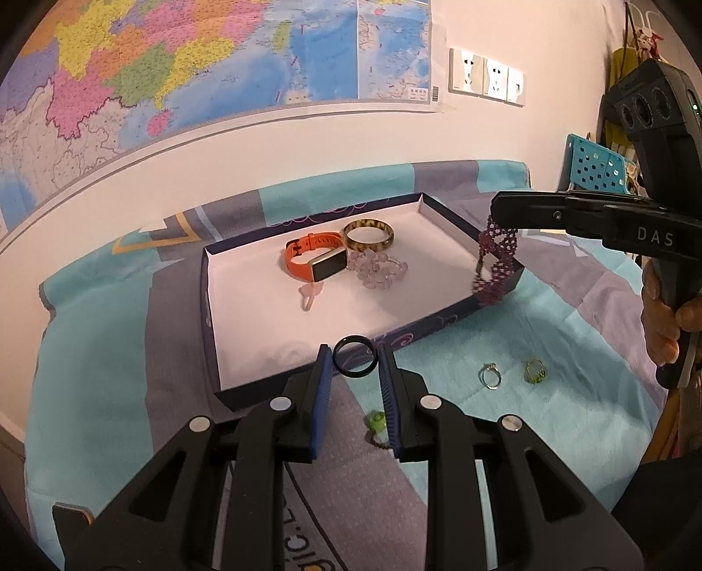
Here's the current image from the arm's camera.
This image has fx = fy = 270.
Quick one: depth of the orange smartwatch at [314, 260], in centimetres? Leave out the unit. 25.2
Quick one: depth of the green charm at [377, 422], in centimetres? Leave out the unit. 15.9
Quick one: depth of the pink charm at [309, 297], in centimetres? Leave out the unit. 24.8
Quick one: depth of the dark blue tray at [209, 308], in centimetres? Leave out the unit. 21.7
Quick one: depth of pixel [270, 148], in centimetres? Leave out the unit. 32.4
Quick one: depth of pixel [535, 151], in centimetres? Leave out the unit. 54.8
